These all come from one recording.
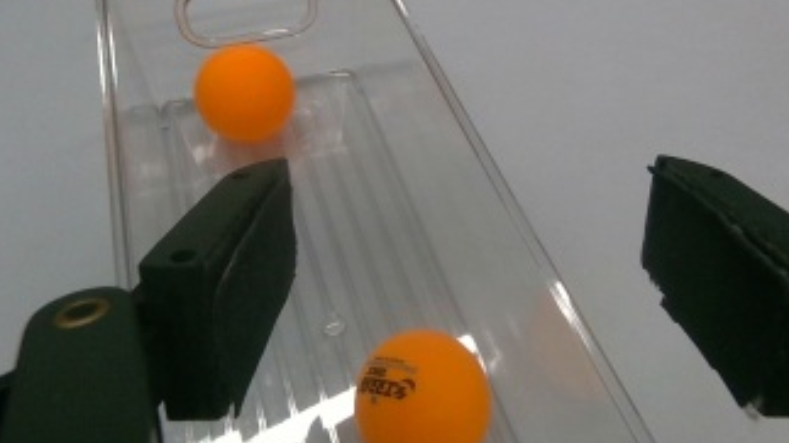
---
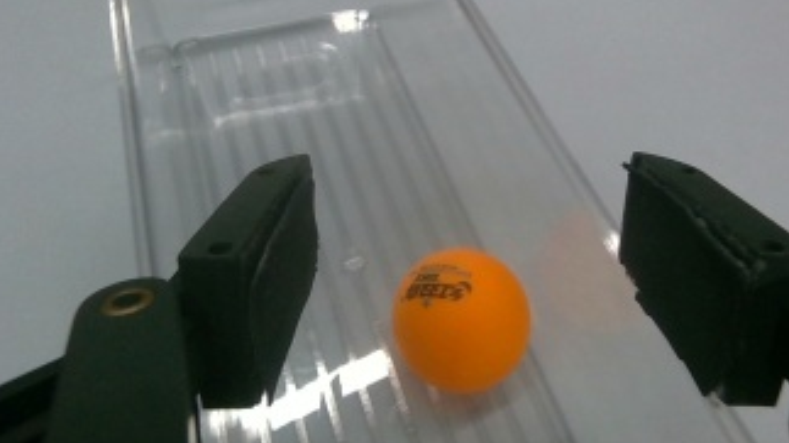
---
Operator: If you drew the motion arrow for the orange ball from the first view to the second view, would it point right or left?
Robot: right
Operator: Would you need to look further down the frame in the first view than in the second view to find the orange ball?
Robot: no
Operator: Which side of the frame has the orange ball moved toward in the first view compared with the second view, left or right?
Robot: left
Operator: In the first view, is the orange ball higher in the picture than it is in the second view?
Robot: yes
